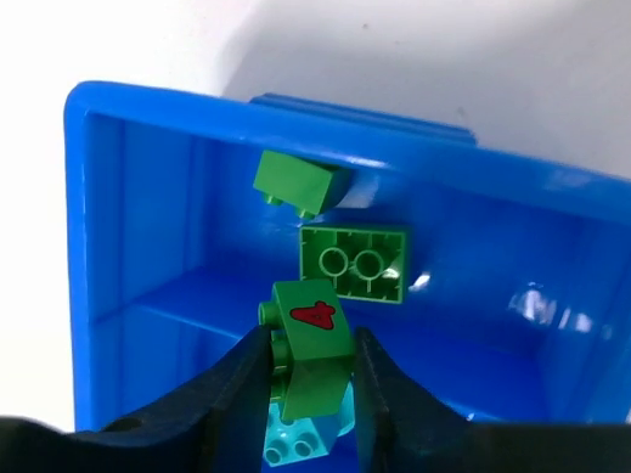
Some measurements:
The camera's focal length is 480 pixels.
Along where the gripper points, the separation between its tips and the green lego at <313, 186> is 7.2 cm.
